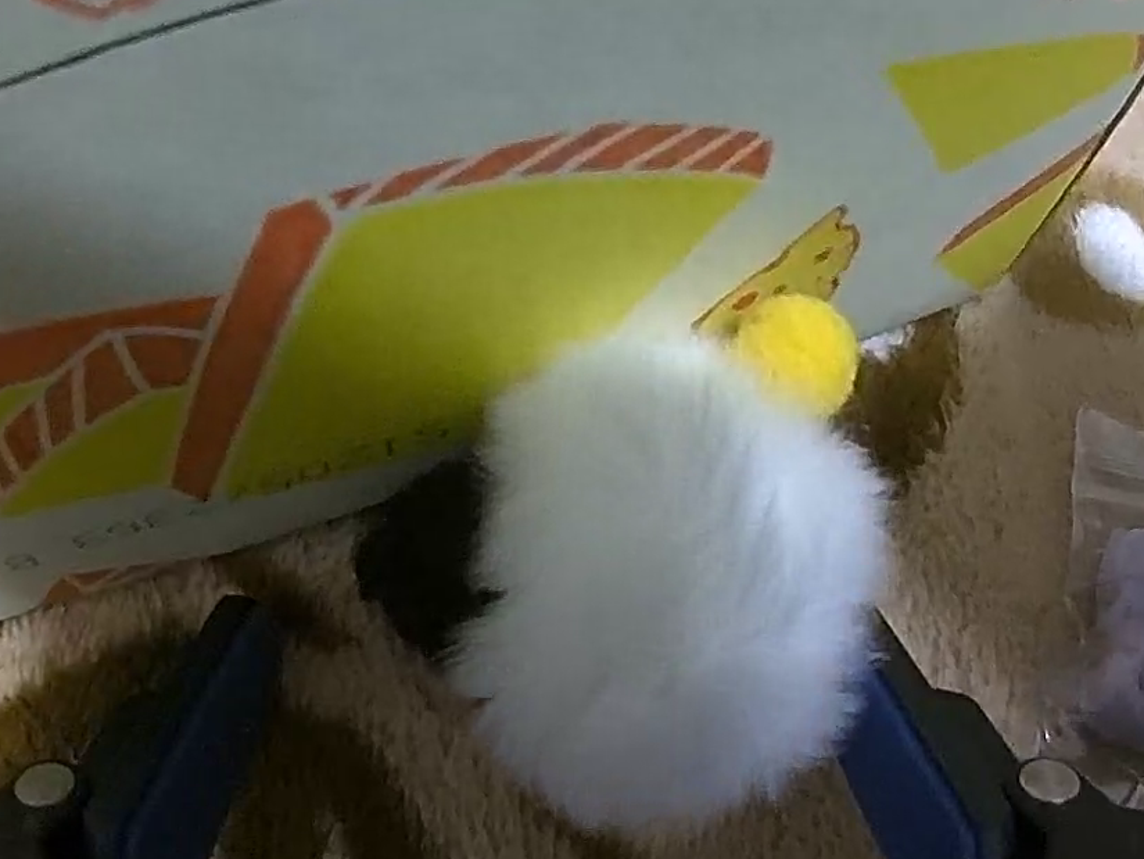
[INFO] the yellow pompom at (802,344) measured width: 1.5 cm
[INFO] closer: the yellow pompom at (802,344) or the cardboard box at (46,131): the cardboard box
